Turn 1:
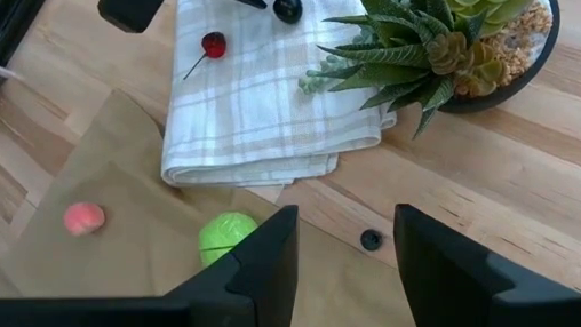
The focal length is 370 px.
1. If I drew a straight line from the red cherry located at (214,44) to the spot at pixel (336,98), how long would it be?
Around 5.1 inches.
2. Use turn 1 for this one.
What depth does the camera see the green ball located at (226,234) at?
Around 11.1 inches.
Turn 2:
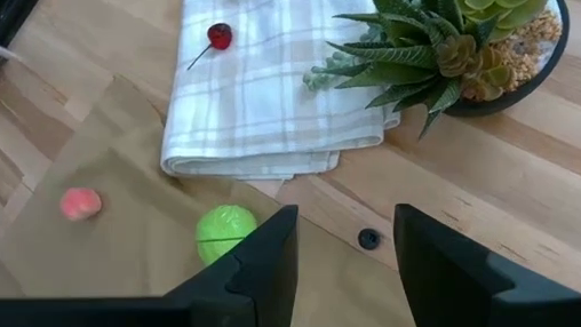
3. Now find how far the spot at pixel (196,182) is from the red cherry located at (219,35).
Around 5.3 inches.
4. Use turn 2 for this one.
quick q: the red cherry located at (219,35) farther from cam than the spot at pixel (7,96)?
No.
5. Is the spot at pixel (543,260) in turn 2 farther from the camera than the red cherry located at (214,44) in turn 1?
No.
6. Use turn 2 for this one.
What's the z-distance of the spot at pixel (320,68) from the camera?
Around 11.8 inches.
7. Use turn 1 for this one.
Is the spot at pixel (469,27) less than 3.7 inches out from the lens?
No.
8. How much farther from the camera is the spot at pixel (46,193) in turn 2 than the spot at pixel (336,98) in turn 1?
5.3 inches.
